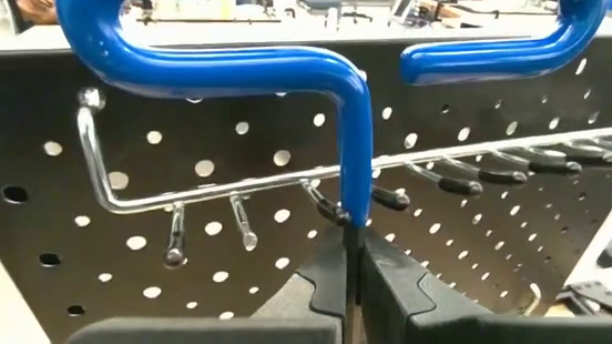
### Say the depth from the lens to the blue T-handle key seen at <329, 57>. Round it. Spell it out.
Seven centimetres

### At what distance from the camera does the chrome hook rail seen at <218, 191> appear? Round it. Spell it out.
Twelve centimetres

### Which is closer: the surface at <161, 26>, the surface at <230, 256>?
The surface at <230, 256>

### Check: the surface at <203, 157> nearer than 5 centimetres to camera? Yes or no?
No

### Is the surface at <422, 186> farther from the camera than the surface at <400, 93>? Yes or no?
Yes

